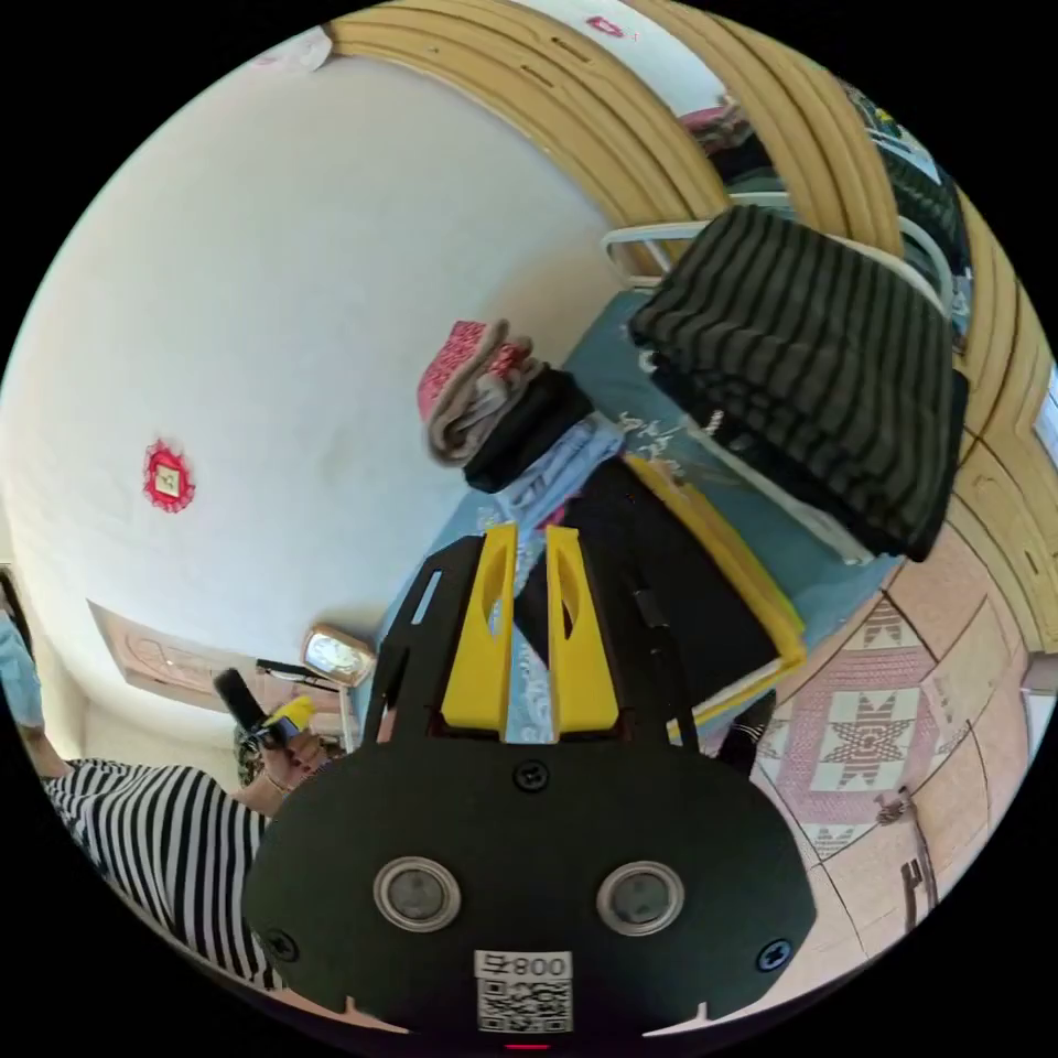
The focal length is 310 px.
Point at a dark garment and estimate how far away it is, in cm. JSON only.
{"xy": [552, 402], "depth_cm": 48.1}
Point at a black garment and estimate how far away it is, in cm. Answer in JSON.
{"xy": [601, 513], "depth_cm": 41.3}
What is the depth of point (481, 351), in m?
0.448
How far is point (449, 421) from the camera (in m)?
0.461
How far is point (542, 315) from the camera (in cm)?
74.1
